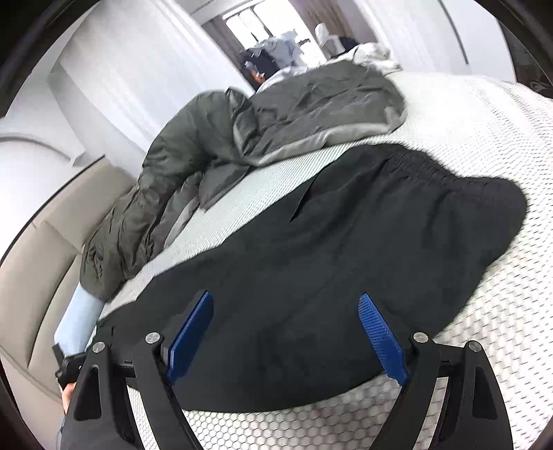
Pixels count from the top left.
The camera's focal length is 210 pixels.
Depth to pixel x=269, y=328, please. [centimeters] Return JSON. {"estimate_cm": 18}
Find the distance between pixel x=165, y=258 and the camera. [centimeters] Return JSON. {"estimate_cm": 56}
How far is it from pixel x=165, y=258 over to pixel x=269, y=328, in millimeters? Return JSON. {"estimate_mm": 505}
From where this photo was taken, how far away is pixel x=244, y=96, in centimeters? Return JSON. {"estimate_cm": 62}
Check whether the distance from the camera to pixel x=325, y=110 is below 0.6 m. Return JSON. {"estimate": true}
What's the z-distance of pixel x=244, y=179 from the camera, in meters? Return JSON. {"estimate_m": 0.60}
